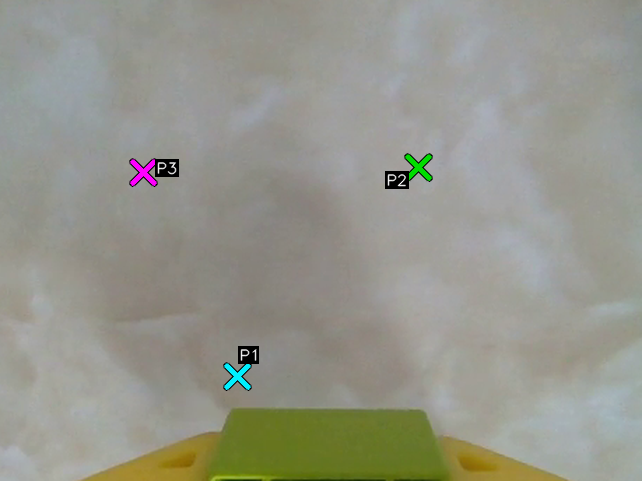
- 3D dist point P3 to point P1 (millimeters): 61
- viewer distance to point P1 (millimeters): 150
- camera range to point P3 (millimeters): 148
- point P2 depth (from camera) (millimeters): 155
